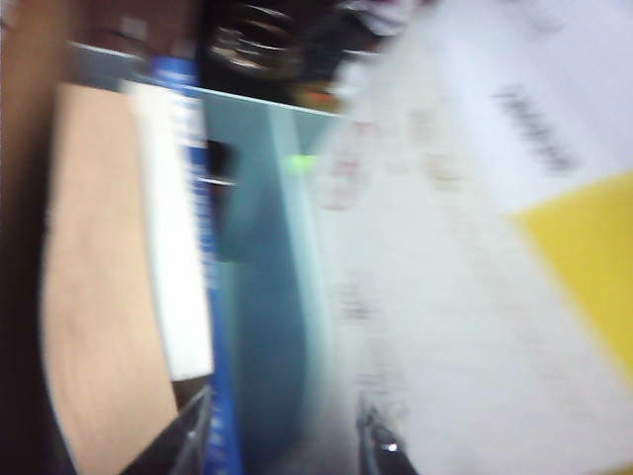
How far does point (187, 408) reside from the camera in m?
0.089

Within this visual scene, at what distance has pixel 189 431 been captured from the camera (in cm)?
8.5
